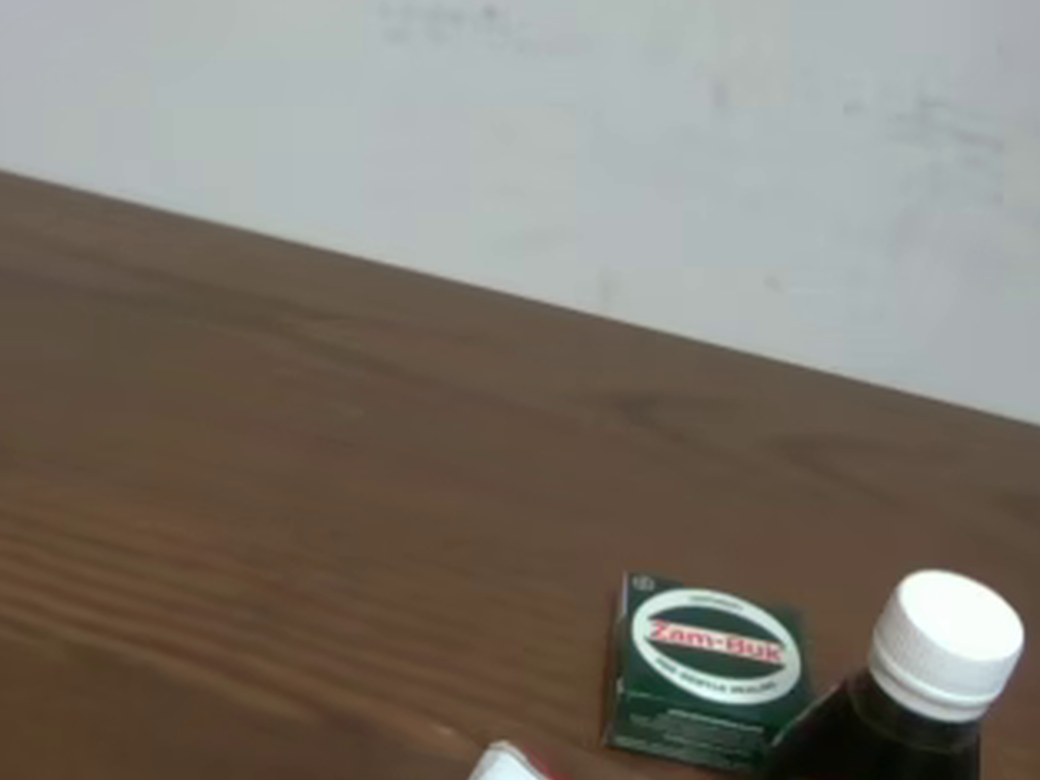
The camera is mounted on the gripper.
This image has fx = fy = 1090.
Any idea how wide the white cap is in inches? Answer in JSON.
=> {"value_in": 1.1}
What is the direct line distance between the white cap at (951, 625) and the small green box at (705, 695) in inches? Answer in JSON.
=> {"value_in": 4.3}
When you look at this picture and think about how far things are from the camera, which would you say is nearer, the small green box or the white cap? Answer in JSON.
=> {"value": "white cap"}
